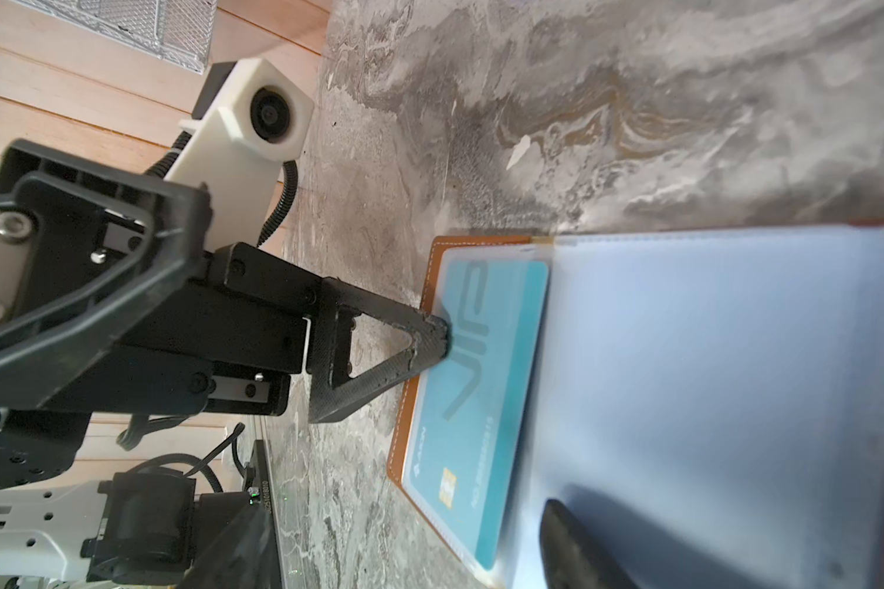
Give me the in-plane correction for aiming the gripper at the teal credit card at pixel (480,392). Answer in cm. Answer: Approximately 2.7 centimetres right and 0.4 centimetres up.
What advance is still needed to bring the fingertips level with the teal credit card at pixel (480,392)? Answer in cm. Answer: Roughly 4.0 centimetres.
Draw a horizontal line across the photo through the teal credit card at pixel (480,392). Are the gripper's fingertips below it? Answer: Yes.
